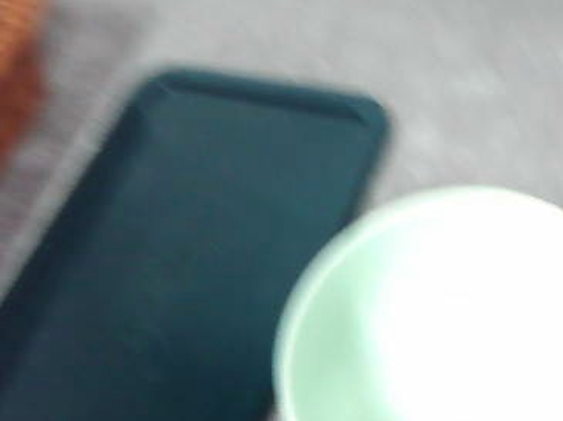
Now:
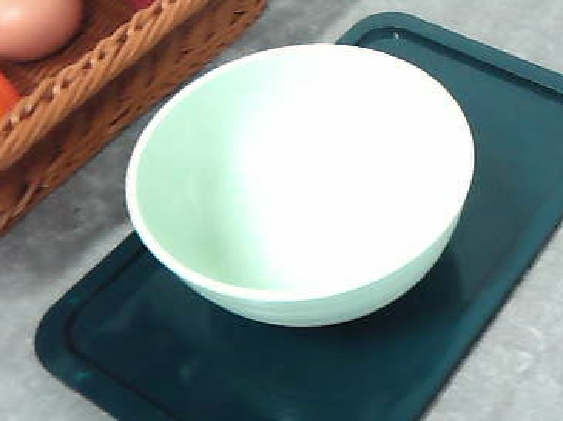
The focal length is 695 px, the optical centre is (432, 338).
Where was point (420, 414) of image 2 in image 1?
out of view
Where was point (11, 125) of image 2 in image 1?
out of view
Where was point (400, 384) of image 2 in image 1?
out of view
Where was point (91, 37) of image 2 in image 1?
out of view
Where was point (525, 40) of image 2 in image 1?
[294, 60]
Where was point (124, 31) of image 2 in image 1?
out of view
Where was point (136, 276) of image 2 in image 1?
out of view
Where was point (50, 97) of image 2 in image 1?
out of view
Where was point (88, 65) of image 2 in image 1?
out of view
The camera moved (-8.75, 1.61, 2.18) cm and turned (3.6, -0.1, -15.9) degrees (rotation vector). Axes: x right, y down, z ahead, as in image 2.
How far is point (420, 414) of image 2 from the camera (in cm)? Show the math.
In image 1: out of view, so can't triangulate
Depth by eye: about 28.2 cm
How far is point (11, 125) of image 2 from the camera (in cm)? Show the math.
In image 1: out of view, so can't triangulate
Depth by eye: about 28.0 cm
